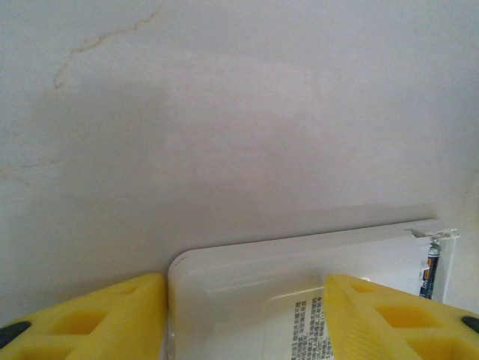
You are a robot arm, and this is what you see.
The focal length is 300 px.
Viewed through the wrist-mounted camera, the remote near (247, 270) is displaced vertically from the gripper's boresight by 0.9 cm up.
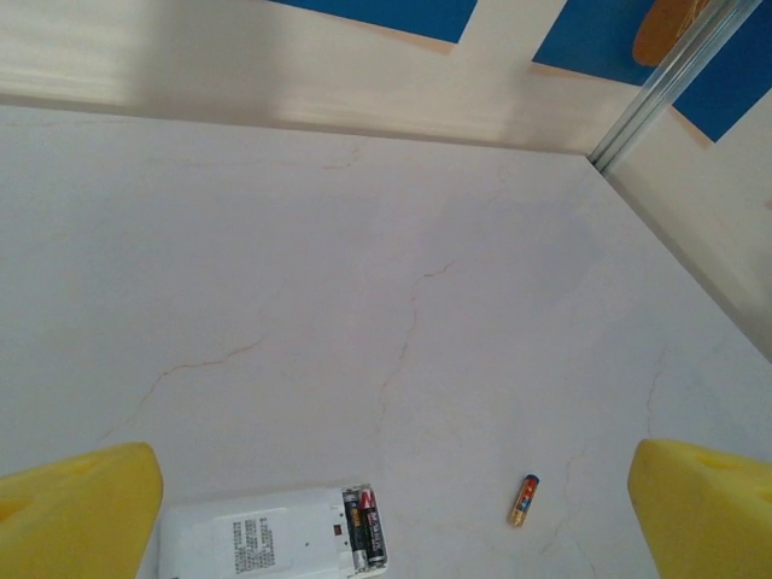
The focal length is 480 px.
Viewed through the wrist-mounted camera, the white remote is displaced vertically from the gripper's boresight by 16.4 cm down.
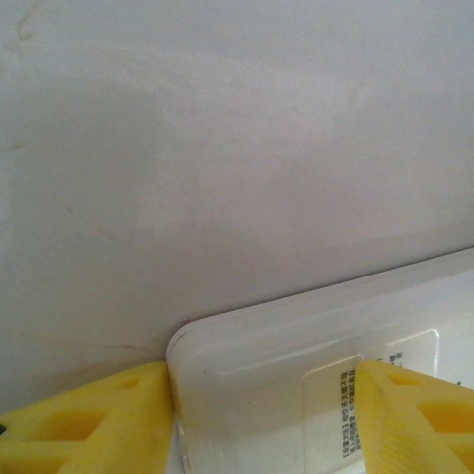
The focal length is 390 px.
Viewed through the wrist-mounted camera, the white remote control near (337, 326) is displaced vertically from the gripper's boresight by 1.4 cm up.
